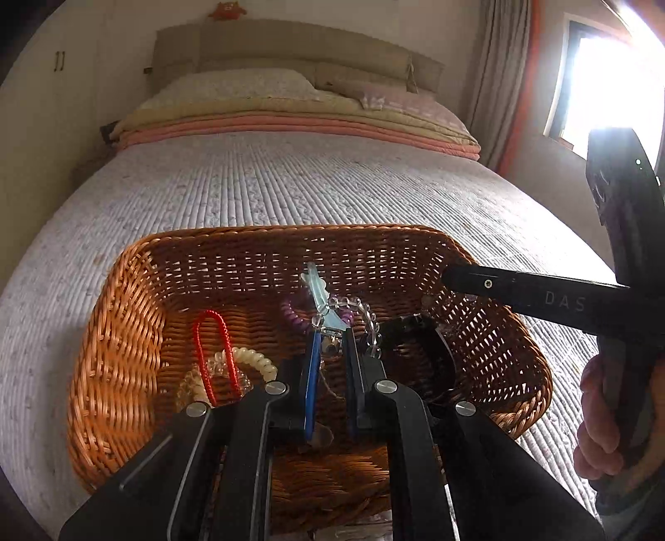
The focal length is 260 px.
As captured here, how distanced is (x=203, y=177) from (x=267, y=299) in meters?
0.35

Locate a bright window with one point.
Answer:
[607, 83]

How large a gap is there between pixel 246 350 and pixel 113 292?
0.10 meters

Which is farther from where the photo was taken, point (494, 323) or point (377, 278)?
point (377, 278)

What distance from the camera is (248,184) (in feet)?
1.33

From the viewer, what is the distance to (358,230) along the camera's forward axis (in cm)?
20.8

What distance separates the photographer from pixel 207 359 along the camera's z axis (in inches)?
5.95

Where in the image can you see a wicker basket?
[291, 231]

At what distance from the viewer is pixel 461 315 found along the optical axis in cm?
19.9

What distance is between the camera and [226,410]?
0.07m

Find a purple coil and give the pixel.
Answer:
[293, 312]

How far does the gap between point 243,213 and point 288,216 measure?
0.06 meters

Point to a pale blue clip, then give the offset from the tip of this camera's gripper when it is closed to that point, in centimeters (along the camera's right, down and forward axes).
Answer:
(320, 296), offset (-0.8, -2.0, 5.4)

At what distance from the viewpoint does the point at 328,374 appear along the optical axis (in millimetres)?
156

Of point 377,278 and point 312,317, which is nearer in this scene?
point 312,317

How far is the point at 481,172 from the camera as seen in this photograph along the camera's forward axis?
97.8 cm

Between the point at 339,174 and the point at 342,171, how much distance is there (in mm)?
37

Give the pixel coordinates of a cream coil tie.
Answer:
[254, 360]

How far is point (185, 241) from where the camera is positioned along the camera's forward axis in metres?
0.17

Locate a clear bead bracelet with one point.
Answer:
(368, 323)

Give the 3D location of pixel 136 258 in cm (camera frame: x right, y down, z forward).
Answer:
(-14.6, -1.2, 15.0)

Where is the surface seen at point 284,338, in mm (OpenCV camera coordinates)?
(-34, 46, 178)

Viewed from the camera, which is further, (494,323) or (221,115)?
(221,115)
